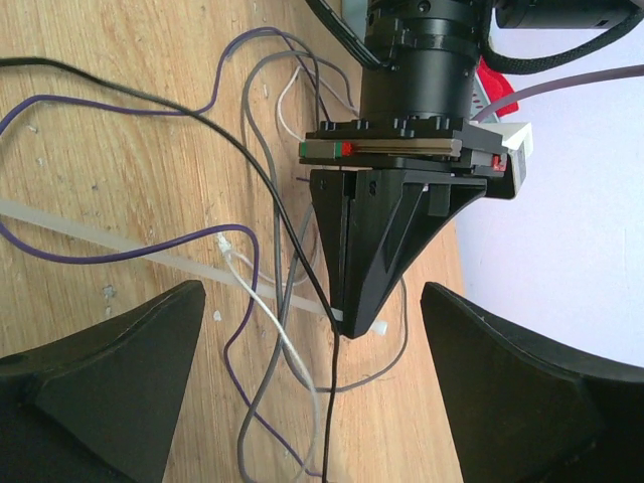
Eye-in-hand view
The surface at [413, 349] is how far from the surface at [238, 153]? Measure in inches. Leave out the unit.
10.5
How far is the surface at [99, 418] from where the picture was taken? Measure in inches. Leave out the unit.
3.1
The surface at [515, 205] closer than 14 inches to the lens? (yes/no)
No.
